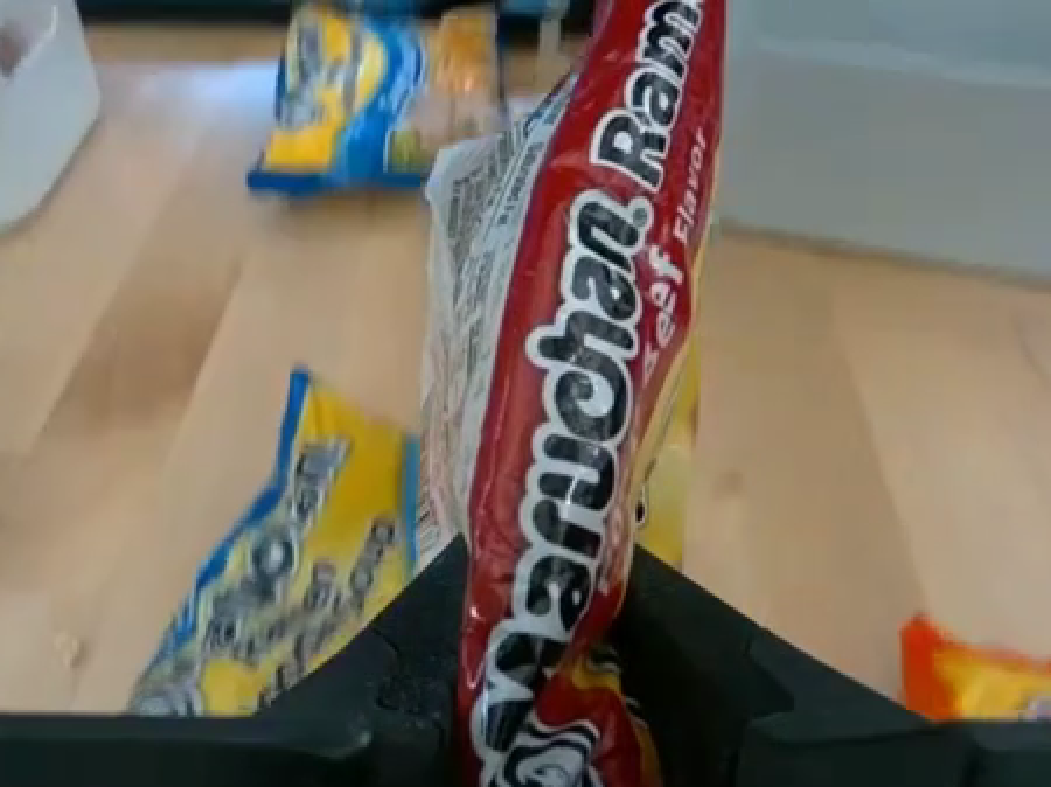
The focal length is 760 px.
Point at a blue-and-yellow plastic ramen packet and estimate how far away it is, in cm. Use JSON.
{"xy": [388, 78], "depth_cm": 33.8}
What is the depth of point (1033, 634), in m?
0.209
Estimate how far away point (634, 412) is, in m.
0.076
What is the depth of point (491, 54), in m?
0.360
